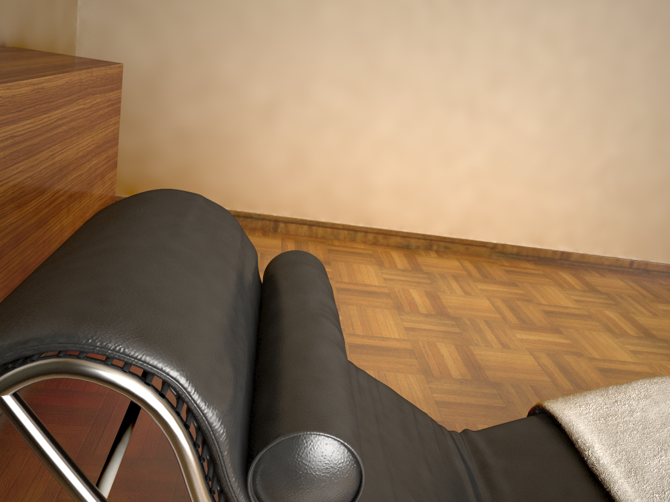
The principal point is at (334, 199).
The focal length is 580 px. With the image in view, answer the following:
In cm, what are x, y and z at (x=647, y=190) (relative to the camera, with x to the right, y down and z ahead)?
(191, -5, 353)

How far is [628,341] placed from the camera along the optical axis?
268 cm

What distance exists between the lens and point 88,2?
2962 mm

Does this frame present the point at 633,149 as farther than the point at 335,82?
Yes

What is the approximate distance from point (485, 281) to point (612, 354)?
77cm

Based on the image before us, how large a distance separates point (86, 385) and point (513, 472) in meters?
1.25

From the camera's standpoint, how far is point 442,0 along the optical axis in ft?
10.2

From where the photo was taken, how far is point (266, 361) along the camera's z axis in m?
0.78

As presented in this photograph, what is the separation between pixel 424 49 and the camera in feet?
10.4

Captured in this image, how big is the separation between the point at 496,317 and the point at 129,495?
182cm

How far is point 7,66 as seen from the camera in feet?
5.36

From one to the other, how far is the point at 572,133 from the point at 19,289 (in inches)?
128

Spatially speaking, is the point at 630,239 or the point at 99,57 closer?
the point at 99,57

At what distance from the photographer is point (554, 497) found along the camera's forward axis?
3.53 ft

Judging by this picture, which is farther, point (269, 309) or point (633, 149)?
point (633, 149)

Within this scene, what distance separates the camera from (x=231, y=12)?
303cm

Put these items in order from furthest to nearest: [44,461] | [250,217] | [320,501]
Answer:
[250,217], [320,501], [44,461]

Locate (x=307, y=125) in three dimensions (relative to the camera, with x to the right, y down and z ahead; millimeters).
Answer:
(-156, -414, 3234)

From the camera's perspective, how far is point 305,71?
10.3 feet

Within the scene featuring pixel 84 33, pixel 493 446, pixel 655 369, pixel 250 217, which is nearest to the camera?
pixel 493 446

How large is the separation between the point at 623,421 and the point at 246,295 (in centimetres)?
84

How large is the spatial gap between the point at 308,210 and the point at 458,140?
96cm

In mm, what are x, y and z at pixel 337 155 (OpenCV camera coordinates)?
(13, -250, 3296)
